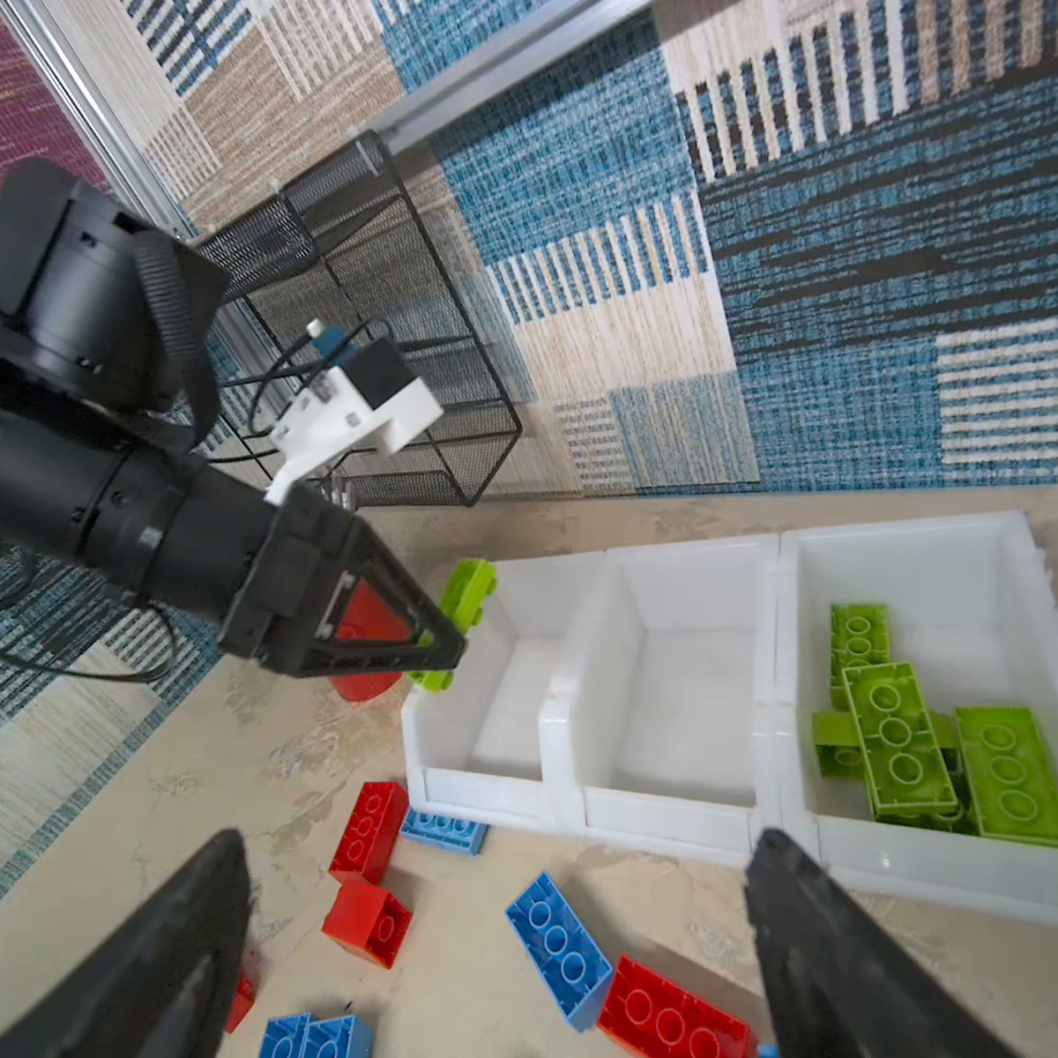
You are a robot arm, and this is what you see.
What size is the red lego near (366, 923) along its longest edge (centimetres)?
4.9cm
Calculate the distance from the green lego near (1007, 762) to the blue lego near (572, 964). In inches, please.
9.0in
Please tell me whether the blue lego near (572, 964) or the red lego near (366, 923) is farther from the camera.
the red lego
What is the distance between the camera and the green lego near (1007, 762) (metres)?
0.275m
